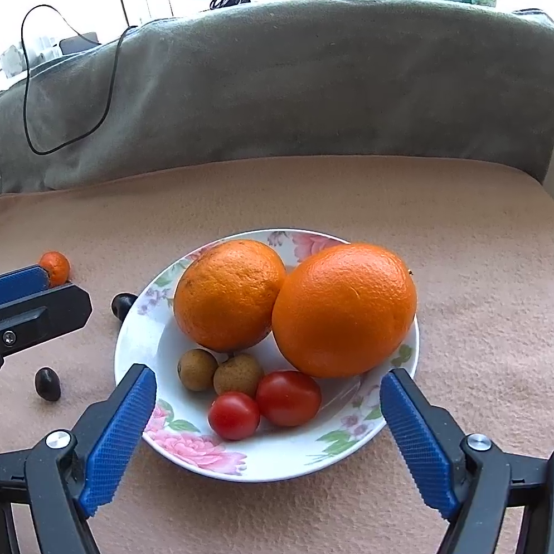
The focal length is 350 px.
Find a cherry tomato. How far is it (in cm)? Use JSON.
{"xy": [289, 397], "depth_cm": 16.2}
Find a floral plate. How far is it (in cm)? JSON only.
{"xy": [348, 419], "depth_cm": 15.4}
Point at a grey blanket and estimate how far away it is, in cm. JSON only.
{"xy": [323, 75], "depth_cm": 28.8}
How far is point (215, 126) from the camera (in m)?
0.339
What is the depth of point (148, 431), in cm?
15.4
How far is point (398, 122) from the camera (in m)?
0.311
